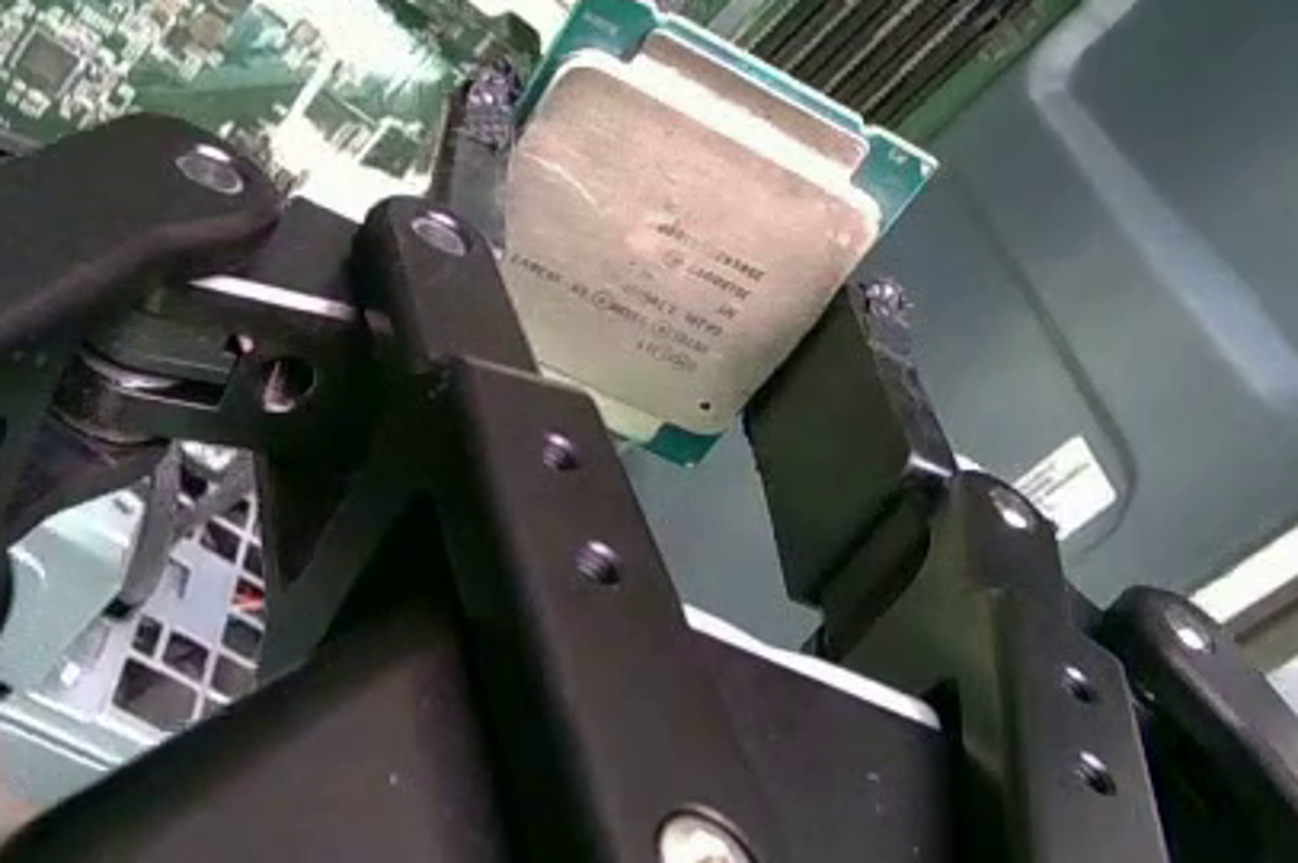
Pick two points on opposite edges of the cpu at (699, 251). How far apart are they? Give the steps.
Actual size ≈ 4.3 cm
Edges: (512, 146), (818, 319)
Size in pixels = sqrt((818 - 512)^2 + (319 - 146)^2) = 352 px
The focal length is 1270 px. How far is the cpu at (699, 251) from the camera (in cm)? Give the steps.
Distance = focal length * actual size / size in pixels = 1270 * 4.3 / 352 = 15.5 cm
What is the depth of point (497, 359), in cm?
10.0
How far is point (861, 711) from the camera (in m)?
0.09
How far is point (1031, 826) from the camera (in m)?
0.08
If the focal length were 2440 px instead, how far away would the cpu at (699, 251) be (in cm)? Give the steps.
Distance = focal length * actual size / size in pixels = 2440 * 4.3 / 352 = 29.8 cm
